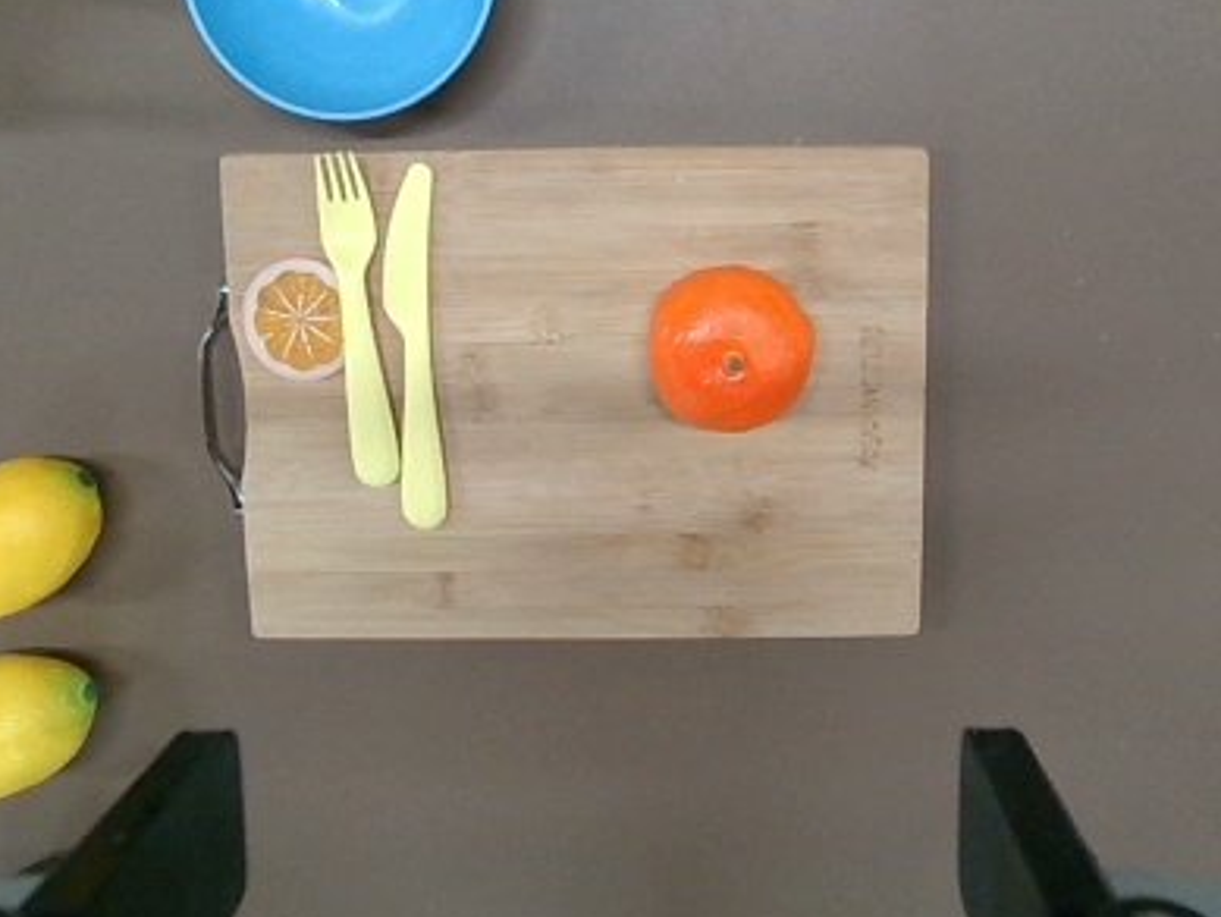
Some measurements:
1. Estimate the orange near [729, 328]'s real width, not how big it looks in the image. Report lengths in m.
0.070 meters
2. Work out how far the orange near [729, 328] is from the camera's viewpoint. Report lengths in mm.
514 millimeters
